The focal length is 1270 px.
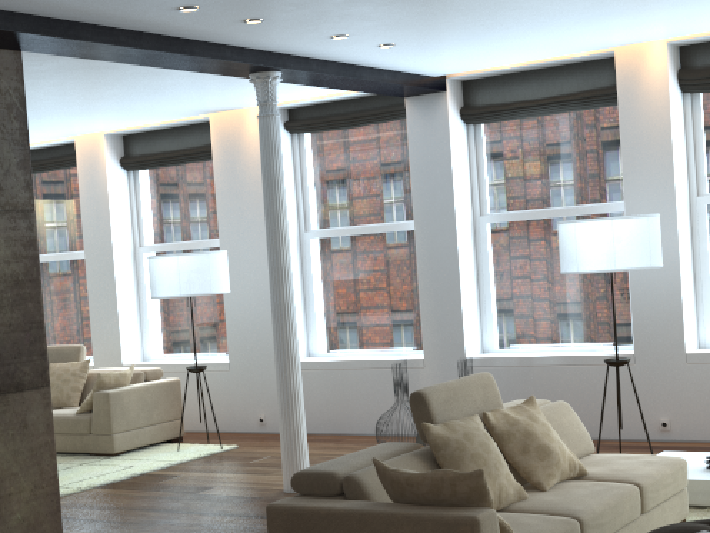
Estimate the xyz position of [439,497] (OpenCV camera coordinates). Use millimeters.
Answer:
(333, 918, 5023)

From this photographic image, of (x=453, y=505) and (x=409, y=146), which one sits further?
(x=409, y=146)

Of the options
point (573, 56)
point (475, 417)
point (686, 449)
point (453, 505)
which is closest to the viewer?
point (453, 505)

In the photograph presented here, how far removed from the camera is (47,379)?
7112mm

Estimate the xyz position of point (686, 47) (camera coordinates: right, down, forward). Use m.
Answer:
(2.51, -1.65, 9.88)

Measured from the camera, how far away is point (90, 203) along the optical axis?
12.8m

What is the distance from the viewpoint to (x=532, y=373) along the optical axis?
33.9 feet

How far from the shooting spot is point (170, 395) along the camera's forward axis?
1150cm

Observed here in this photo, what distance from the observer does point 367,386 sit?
1116 centimetres

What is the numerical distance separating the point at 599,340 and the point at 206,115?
4230 mm

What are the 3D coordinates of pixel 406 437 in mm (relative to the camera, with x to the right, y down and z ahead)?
(440, 1476, 10900)

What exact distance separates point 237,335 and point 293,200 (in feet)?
4.48

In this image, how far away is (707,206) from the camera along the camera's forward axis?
990 cm

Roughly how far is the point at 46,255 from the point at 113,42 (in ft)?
22.6

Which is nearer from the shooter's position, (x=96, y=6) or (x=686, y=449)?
(x=96, y=6)

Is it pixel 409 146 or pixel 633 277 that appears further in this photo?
pixel 409 146

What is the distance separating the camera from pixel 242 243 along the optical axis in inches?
464

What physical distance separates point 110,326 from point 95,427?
77.8 inches

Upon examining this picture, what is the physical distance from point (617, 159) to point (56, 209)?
6211mm

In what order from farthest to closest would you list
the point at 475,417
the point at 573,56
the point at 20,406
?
the point at 573,56 → the point at 20,406 → the point at 475,417

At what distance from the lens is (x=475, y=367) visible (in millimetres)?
10608

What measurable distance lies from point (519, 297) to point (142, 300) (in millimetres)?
4163

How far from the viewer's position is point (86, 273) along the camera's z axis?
12.8 m
